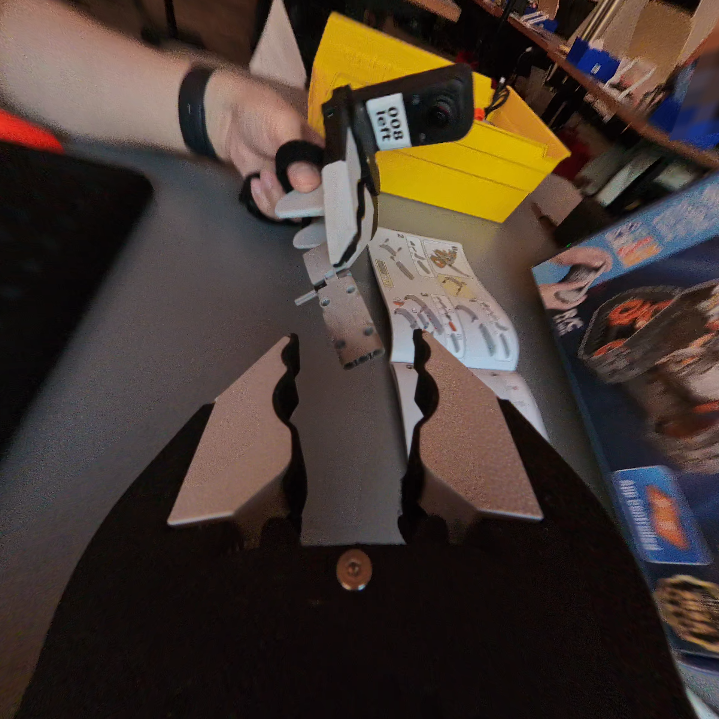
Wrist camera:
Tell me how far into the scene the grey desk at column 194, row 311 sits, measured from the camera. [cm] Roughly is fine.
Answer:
21cm
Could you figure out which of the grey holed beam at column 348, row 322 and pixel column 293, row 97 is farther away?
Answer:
pixel column 293, row 97
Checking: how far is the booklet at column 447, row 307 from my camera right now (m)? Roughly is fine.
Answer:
0.27m
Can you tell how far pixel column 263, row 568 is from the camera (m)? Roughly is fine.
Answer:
0.05m
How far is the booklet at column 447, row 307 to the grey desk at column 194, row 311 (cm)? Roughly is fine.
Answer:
21cm
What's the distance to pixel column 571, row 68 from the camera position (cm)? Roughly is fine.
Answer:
187cm
